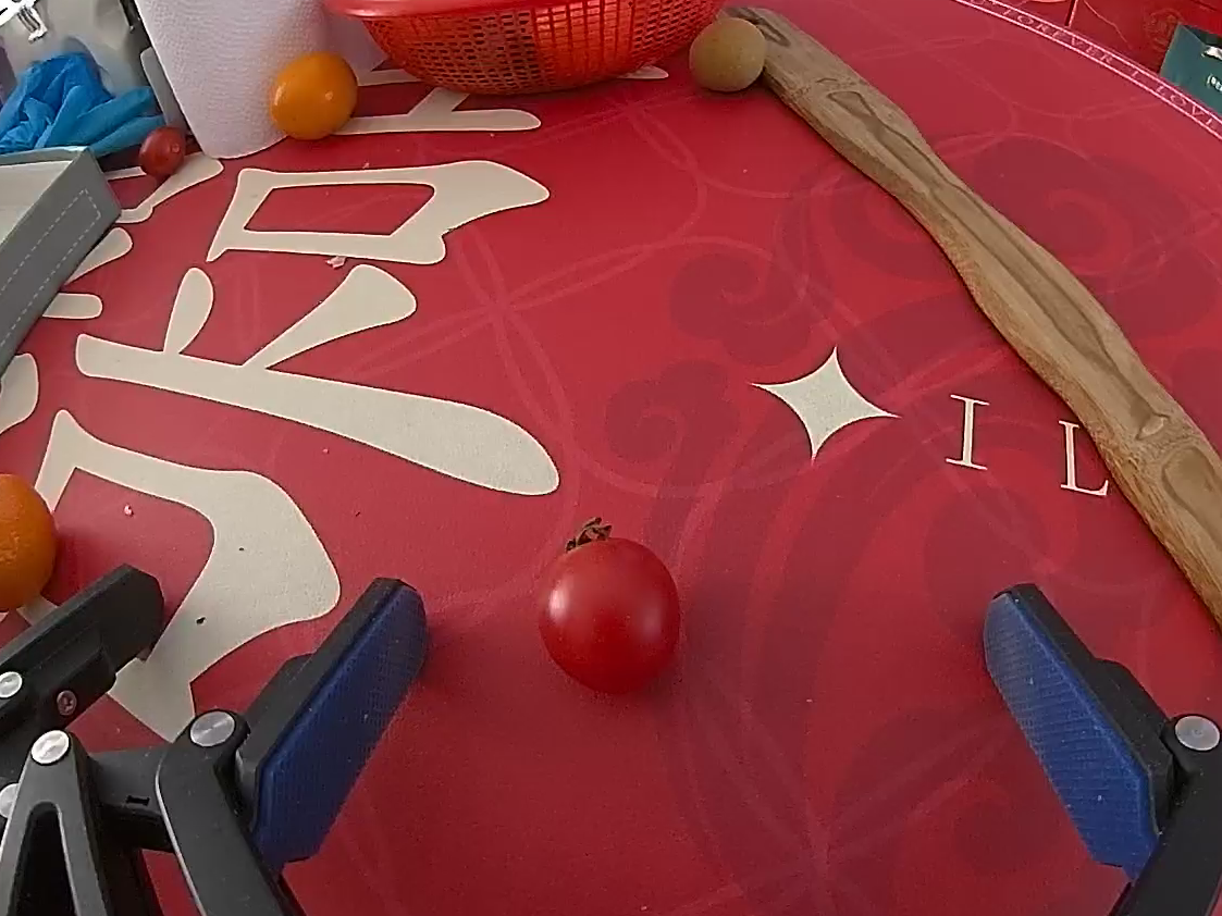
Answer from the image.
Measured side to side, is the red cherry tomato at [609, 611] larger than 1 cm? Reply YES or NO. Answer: YES
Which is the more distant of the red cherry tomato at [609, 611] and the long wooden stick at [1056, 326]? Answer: The long wooden stick is the farther one.
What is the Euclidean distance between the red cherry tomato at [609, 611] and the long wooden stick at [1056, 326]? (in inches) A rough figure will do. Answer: That's roughly 5 in.
